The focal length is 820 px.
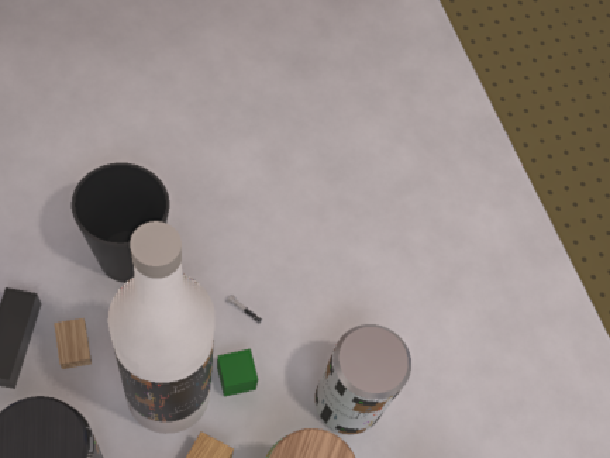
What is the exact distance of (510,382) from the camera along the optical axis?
801 millimetres

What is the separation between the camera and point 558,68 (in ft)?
6.159

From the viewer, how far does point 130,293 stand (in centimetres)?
55.1

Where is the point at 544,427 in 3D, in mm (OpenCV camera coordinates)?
(235, 195, 782)

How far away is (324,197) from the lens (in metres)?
0.876

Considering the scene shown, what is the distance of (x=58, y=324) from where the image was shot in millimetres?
756

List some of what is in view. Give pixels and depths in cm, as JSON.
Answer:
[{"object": "cup", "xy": [117, 212], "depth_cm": 79.5}, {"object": "block", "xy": [72, 343], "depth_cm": 74.9}]

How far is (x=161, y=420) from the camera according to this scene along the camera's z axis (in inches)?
27.39

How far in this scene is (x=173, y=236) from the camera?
1.624 ft

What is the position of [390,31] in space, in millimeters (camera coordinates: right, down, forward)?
(103, -234, 999)

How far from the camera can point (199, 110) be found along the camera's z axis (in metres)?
0.908
